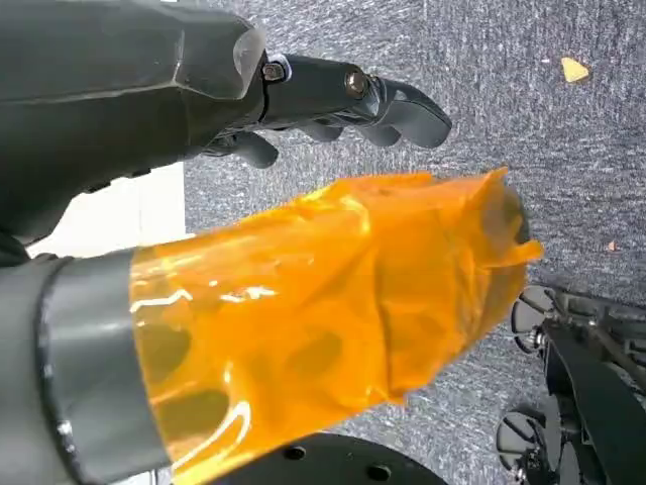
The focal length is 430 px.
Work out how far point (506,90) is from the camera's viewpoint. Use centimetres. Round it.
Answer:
53 centimetres.
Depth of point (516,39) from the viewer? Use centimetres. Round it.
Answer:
51 centimetres.
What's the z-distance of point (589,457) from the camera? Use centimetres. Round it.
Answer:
25 centimetres.
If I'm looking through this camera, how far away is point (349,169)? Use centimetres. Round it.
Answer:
72 centimetres.
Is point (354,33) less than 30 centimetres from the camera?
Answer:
No.
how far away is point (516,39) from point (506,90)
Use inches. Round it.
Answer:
2 inches.
